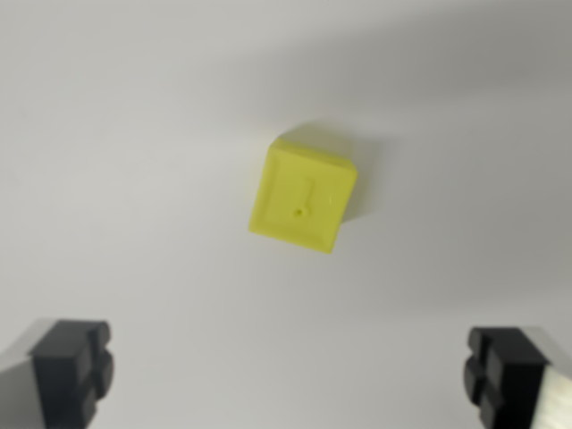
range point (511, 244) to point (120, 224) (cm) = 28.1
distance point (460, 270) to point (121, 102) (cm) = 26.5
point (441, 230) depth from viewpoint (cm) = 32.4
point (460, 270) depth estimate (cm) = 33.1
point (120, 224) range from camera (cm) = 32.7
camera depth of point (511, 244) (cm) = 32.4
